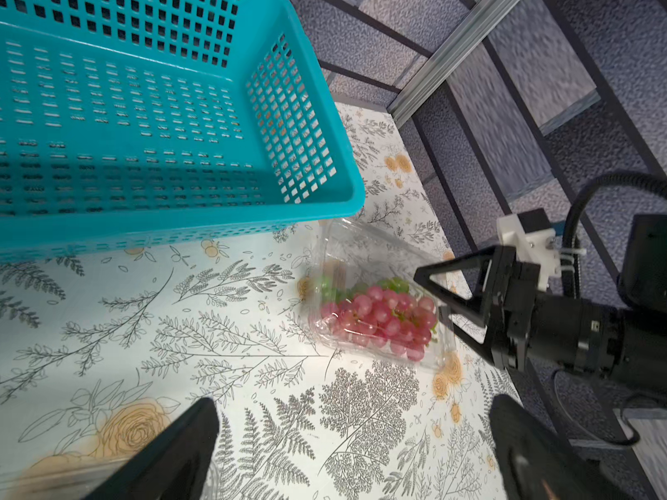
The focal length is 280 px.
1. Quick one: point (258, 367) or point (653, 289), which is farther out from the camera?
point (258, 367)
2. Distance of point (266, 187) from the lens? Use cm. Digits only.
33.0
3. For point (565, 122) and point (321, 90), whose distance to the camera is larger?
point (565, 122)
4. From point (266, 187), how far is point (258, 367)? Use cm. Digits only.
18.2
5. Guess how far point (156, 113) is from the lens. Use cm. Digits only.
29.1
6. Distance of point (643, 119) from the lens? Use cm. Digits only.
34.8
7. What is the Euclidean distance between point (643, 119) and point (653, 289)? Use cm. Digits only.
33.3
